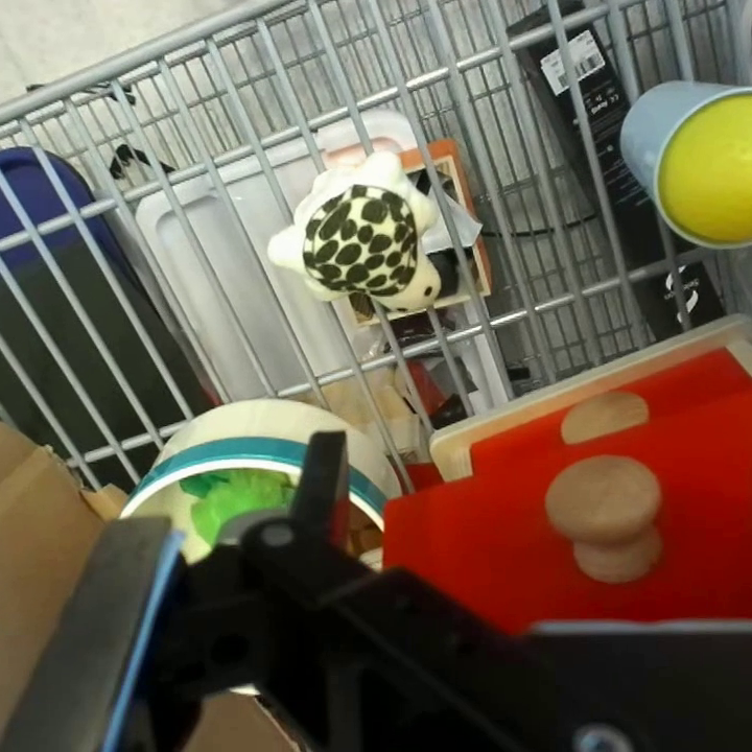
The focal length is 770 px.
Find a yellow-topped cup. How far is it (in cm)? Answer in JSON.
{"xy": [721, 142], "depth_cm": 22.1}
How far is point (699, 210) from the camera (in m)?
0.231
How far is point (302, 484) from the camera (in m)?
0.131
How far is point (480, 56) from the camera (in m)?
0.283
